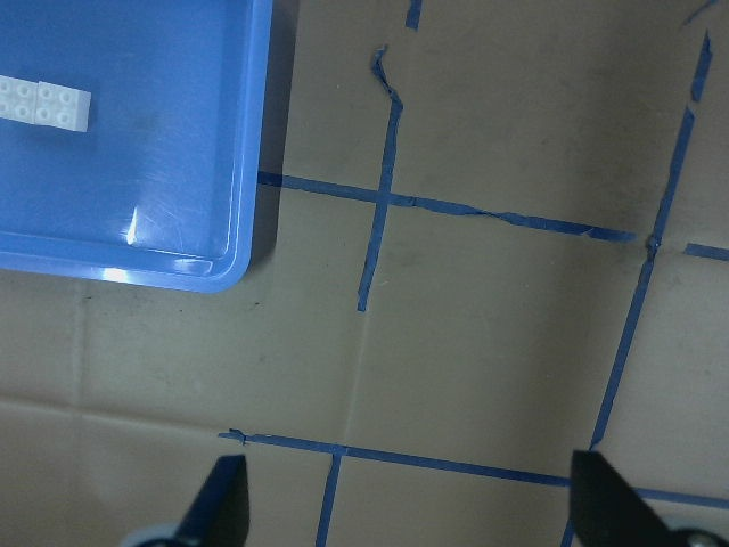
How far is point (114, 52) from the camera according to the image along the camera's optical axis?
42.0 cm

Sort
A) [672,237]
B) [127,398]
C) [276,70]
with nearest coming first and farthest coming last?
[276,70], [672,237], [127,398]

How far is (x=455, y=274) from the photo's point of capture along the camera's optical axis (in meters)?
0.46

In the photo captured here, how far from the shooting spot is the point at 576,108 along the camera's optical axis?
43.0 cm

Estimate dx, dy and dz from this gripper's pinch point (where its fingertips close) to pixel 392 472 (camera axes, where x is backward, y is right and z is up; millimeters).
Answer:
(-342, 9, -133)

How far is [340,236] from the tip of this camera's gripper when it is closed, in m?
0.31

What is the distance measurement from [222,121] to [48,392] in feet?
0.98

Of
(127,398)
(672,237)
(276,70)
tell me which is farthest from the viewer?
(127,398)

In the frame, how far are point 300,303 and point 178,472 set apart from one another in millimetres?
207

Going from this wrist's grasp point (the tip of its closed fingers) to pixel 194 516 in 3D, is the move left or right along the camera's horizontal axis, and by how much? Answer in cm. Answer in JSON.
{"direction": "left", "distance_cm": 4.9}

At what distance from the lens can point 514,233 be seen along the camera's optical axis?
452mm

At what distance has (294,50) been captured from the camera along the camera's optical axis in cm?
41.9

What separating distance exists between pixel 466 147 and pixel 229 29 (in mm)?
212

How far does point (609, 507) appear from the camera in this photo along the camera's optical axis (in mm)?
121

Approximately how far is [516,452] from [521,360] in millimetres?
93

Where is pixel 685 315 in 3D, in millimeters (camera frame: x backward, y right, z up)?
(-469, 280, -40)

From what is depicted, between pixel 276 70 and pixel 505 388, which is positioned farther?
pixel 505 388

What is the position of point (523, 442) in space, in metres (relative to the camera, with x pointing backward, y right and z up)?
(-0.495, 0.143, -0.163)

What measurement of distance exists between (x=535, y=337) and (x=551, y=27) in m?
0.26

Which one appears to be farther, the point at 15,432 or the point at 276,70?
the point at 15,432

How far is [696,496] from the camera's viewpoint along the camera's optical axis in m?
0.51

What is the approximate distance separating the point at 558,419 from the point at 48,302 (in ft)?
1.56

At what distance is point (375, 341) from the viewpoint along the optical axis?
47.3cm

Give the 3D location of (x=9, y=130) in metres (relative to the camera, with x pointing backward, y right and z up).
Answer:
(-0.433, -0.299, 0.115)

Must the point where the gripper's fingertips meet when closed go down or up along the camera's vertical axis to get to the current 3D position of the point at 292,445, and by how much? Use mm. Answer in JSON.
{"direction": "down", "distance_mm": 105}

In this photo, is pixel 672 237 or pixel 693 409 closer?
pixel 672 237

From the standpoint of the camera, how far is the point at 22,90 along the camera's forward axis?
40.6 centimetres
